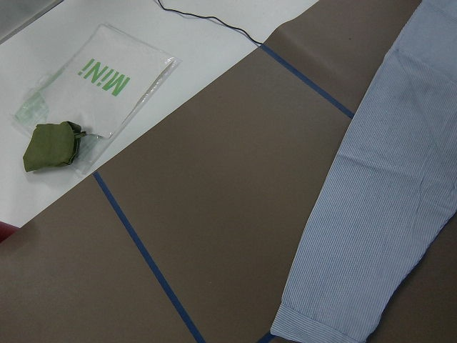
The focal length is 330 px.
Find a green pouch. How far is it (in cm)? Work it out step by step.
Location: (53, 146)
Endpoints: (27, 148), (79, 140)
Span in pixels = √((79 - 27)² + (148 - 140)²) = 53 px
Actual span ≈ 12.1 cm
Depth = focal length × actual span / span in pixels = 330 × 12.1 / 53 = 75.3 cm
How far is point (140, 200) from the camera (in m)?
0.564
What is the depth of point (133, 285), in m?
0.507
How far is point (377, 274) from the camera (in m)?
0.445
